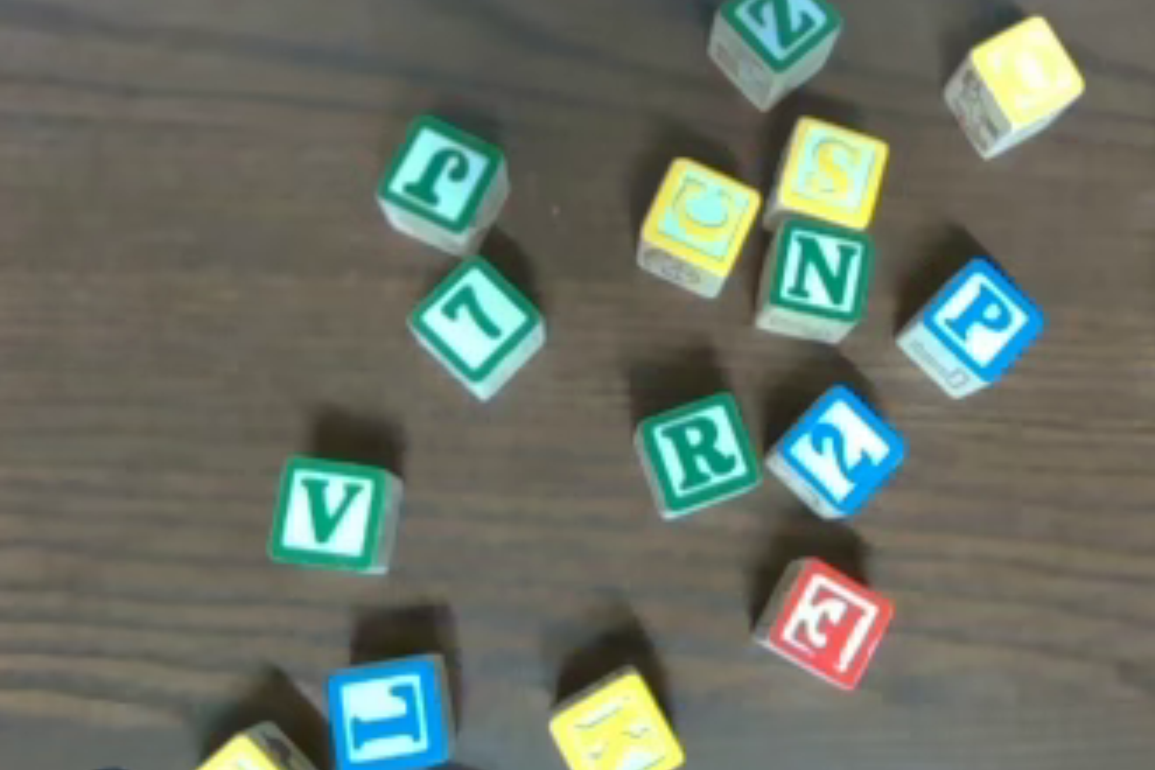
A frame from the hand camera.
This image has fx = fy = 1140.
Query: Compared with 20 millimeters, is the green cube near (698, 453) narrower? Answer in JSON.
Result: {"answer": false}
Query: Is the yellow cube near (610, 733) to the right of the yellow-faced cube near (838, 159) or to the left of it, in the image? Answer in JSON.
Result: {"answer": "left"}
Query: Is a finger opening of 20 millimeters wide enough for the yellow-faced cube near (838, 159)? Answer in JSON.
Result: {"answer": false}
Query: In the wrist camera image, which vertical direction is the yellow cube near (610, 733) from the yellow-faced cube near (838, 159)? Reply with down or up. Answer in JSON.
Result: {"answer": "down"}
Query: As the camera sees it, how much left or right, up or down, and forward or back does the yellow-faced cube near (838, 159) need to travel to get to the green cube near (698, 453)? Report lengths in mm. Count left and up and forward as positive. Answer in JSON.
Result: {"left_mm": 44, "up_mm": -93, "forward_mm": -16}
